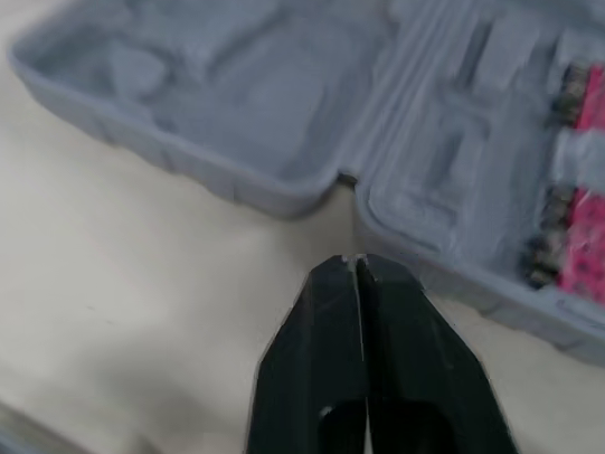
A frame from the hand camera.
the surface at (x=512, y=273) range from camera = 6 inches
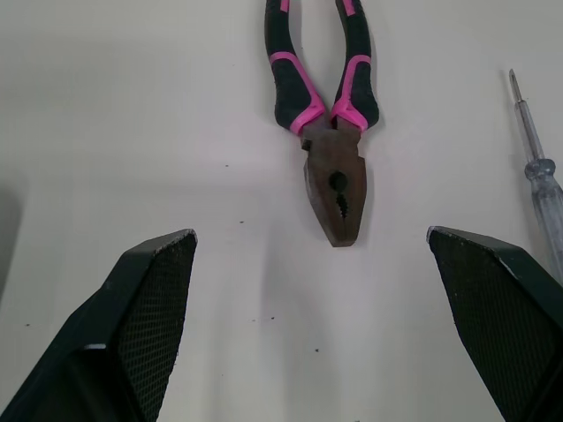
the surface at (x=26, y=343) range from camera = 5 inches
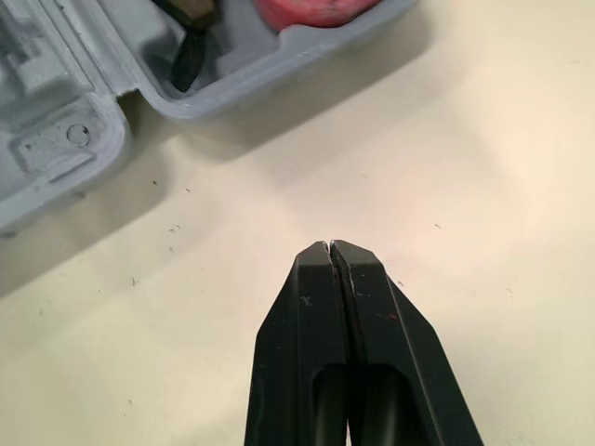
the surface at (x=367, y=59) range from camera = 6 inches
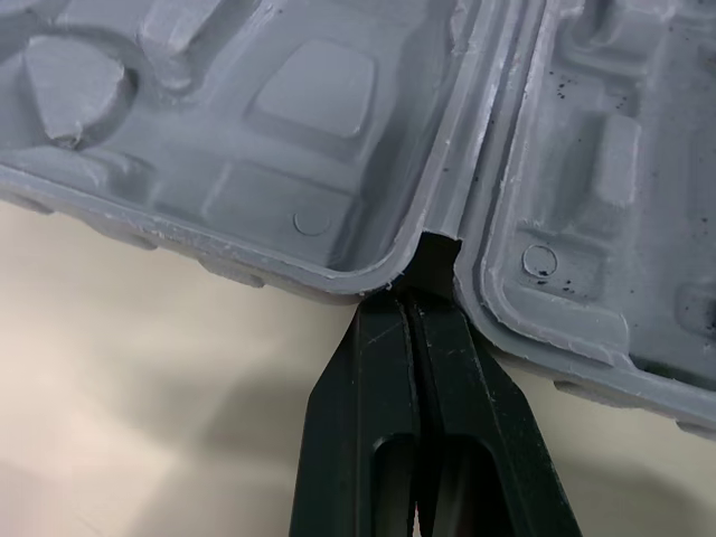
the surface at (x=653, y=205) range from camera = 4 inches
